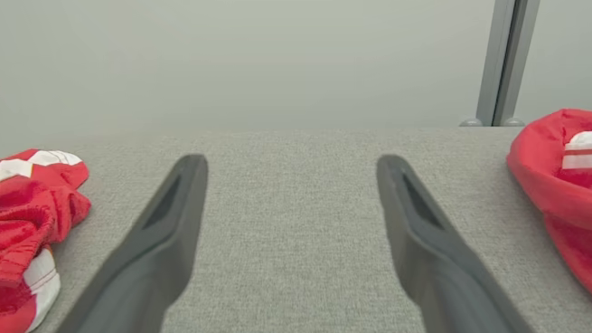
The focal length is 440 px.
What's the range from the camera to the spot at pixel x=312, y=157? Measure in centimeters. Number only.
39.7
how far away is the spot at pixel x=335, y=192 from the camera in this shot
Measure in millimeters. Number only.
342
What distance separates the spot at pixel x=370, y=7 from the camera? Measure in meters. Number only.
0.647
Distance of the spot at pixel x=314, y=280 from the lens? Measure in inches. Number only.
10.4
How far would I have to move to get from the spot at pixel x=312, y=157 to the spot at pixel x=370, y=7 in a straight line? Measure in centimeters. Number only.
35.3
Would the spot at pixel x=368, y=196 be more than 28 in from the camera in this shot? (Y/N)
N
